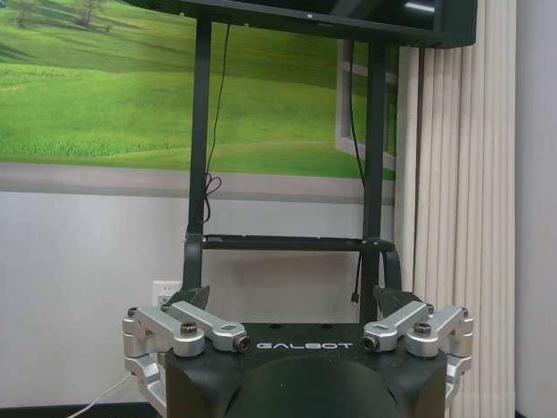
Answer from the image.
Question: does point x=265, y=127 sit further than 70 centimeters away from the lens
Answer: yes

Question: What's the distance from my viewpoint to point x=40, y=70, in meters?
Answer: 1.006 meters

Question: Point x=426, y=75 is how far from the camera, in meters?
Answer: 1.054 meters

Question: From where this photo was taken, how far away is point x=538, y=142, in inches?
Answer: 41.2 inches

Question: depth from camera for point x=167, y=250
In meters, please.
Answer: 1.065 meters

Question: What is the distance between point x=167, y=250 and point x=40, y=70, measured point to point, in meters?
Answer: 0.641 meters

